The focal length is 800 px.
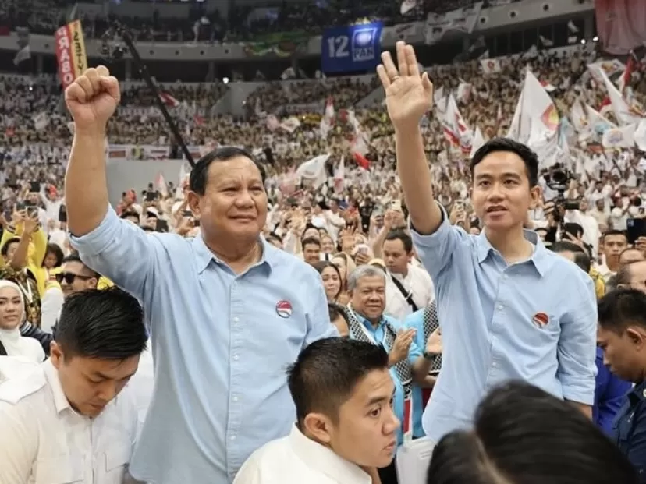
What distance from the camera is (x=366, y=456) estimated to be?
73.8 inches

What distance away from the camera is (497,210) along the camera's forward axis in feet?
7.96

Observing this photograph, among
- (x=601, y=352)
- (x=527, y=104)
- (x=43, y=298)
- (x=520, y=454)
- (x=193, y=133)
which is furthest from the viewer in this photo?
(x=193, y=133)

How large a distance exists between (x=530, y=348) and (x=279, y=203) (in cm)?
1276

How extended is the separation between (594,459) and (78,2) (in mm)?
40443

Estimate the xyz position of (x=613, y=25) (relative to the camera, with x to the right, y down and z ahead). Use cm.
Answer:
(708, -528, 1959)

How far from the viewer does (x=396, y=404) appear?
382 centimetres

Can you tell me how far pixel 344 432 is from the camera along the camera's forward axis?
6.13ft

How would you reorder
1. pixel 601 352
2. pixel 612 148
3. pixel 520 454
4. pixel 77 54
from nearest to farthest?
1. pixel 520 454
2. pixel 601 352
3. pixel 612 148
4. pixel 77 54

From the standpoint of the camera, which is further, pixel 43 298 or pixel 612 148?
pixel 612 148

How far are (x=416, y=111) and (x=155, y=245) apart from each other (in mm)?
800

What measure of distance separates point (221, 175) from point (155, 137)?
30.2 m

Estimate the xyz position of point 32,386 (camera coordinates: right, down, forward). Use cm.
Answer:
(-73, 36, 202)

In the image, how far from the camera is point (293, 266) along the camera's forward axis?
7.59 ft

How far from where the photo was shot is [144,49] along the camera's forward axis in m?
36.1

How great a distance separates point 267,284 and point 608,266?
460 centimetres

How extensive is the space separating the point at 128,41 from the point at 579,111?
9.29m

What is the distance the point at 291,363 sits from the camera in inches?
85.5

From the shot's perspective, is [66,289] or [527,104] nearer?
[66,289]

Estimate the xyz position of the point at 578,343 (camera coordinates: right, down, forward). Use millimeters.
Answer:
(785, 312, 2473)

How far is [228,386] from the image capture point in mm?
2113

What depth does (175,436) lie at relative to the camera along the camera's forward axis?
2.11 metres

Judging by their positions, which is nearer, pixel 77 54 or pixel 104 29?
pixel 77 54
